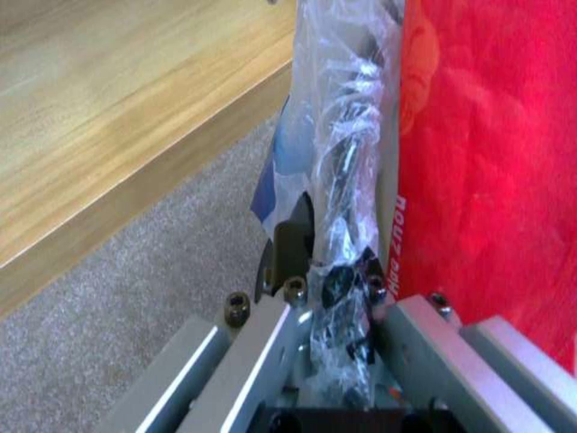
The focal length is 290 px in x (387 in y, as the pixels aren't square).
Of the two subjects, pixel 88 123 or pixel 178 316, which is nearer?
pixel 88 123

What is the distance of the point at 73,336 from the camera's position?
1.116ft

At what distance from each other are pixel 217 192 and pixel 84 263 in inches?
6.87

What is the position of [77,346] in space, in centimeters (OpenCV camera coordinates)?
(-24.4, 11.2, 33.9)

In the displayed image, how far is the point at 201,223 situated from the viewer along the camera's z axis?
1.291 ft

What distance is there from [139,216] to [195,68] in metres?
0.160

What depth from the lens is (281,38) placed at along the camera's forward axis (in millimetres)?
370

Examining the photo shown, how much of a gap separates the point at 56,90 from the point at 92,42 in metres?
0.055

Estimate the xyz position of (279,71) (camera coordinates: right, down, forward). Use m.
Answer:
(-0.010, -0.136, 0.366)

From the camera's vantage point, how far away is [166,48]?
0.336m

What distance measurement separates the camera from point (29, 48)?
305 millimetres

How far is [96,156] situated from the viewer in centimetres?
29.5

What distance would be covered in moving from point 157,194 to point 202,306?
121mm

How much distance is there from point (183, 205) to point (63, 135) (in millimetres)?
142

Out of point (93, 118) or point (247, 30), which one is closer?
point (93, 118)

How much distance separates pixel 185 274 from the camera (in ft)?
1.238

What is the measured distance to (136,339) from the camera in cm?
35.2

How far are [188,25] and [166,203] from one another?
168 mm

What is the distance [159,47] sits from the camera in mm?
334

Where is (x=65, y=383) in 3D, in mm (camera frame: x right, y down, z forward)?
(-251, 141, 330)

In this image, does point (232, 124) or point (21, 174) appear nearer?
point (21, 174)
